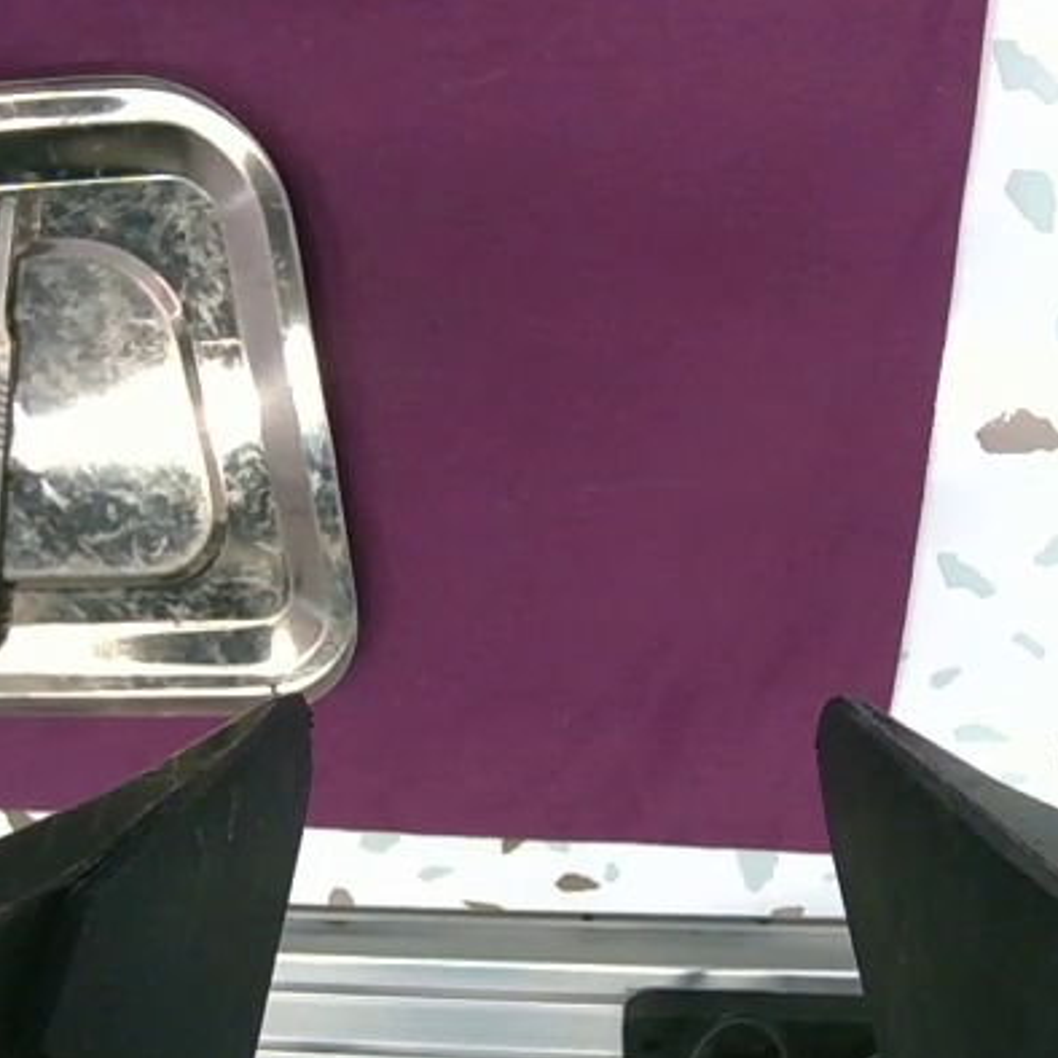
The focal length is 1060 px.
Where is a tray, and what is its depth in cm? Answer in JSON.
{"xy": [269, 390], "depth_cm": 26.3}
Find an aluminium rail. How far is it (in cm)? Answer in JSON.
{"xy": [471, 1008], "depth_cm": 35.6}
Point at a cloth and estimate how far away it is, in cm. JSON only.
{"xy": [632, 337], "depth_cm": 25.0}
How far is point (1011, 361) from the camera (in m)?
0.243
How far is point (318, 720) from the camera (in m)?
0.309
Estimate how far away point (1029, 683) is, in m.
0.279
